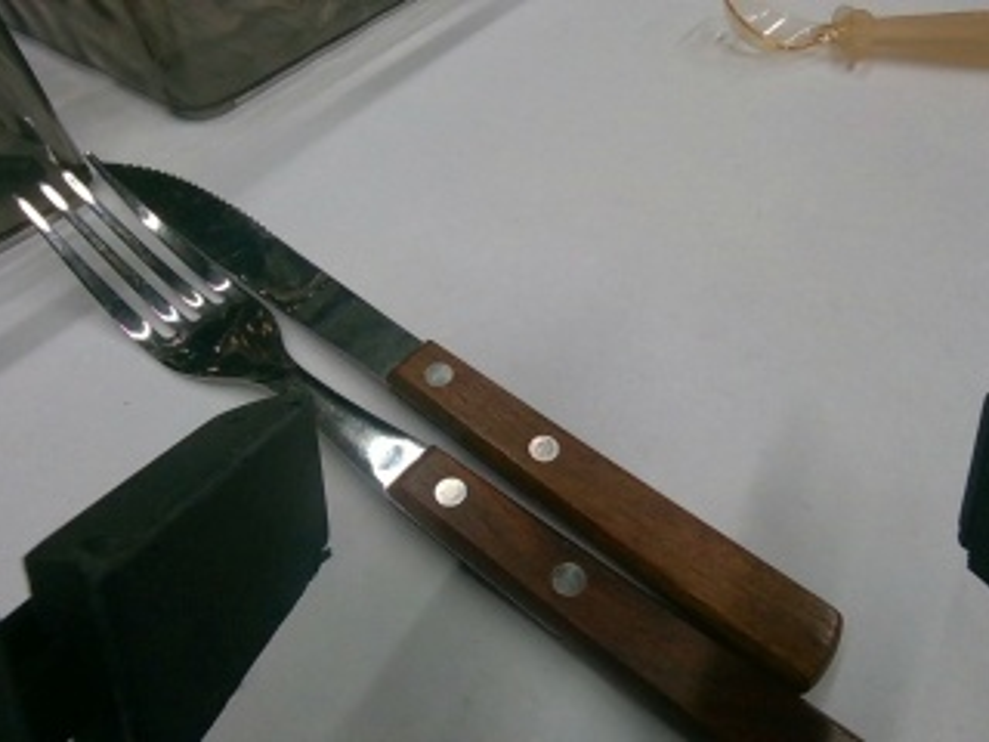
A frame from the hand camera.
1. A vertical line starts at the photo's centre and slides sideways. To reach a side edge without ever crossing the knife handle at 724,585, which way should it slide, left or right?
left
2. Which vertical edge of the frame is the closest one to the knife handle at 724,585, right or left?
right
